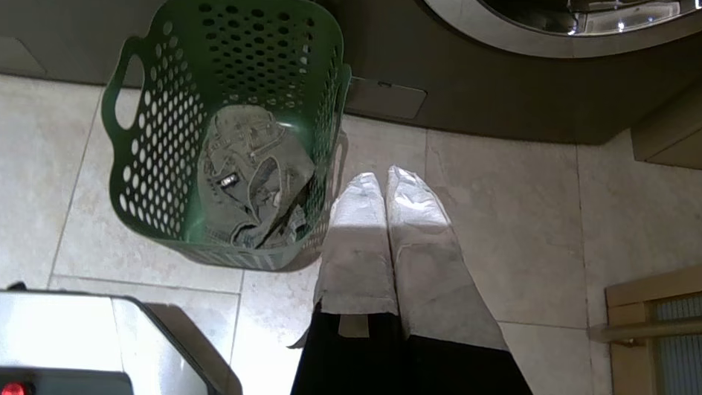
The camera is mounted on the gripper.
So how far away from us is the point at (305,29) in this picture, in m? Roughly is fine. 0.77 m
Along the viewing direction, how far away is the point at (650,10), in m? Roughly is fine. 0.66 m
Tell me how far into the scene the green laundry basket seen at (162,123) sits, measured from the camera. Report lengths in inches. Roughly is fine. 30 in
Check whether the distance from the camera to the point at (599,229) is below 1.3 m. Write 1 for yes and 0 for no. 1
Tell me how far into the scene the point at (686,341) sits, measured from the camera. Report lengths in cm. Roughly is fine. 75 cm
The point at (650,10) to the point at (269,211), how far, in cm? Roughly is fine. 66 cm
